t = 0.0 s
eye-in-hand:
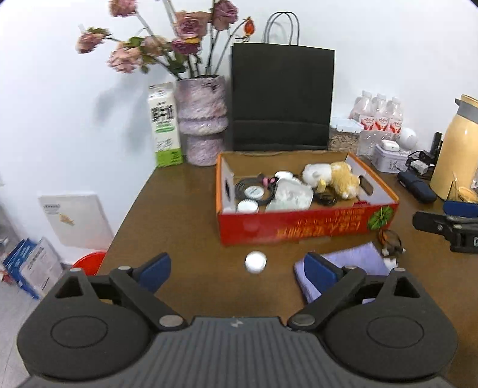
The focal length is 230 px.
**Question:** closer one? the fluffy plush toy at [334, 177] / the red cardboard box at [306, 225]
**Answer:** the red cardboard box

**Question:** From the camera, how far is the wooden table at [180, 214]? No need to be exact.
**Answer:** about 428 millimeters

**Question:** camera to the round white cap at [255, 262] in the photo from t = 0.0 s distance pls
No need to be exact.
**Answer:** about 316 millimeters

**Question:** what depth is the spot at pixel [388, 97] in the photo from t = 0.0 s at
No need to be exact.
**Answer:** about 568 millimeters

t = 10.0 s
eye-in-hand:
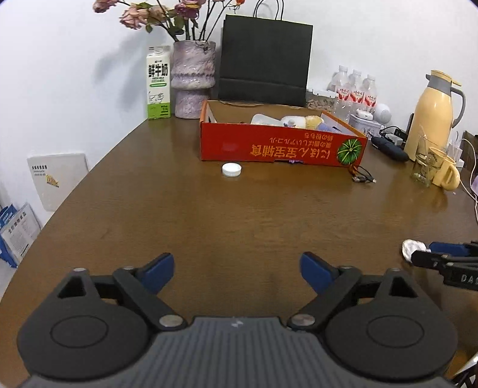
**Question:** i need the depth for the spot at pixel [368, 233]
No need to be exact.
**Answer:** about 254 millimeters

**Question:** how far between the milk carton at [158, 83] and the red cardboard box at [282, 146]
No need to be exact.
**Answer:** about 439 millimeters

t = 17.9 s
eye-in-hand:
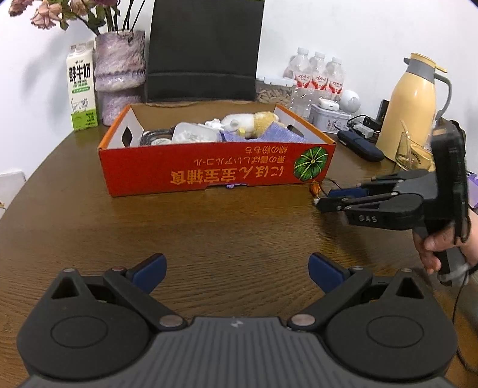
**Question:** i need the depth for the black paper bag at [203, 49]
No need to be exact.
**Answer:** about 421 millimeters

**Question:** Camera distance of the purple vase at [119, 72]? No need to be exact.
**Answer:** about 394 millimeters

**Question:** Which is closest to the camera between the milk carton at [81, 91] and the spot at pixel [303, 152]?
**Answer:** the spot at pixel [303, 152]

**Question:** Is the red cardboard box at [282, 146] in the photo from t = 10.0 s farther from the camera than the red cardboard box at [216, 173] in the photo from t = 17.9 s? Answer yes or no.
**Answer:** yes

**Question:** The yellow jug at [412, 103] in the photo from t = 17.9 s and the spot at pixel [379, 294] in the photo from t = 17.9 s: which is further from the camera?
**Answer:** the yellow jug at [412, 103] in the photo from t = 17.9 s

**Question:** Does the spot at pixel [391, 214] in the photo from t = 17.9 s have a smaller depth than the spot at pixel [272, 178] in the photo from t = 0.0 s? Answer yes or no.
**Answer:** yes

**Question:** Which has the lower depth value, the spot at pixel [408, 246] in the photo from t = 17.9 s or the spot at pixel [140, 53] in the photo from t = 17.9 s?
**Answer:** the spot at pixel [408, 246] in the photo from t = 17.9 s

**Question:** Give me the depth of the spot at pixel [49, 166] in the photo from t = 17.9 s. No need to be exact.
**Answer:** about 317 millimeters

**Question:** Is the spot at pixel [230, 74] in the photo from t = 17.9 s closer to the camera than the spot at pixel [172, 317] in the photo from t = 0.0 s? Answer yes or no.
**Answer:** no

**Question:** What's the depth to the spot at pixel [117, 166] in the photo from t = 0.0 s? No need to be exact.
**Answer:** about 724 millimeters

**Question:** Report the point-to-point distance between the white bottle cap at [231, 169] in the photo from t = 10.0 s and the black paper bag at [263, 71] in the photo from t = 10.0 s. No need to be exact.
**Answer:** about 384 millimeters

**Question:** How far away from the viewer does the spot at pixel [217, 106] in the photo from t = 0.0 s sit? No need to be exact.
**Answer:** about 521 millimeters

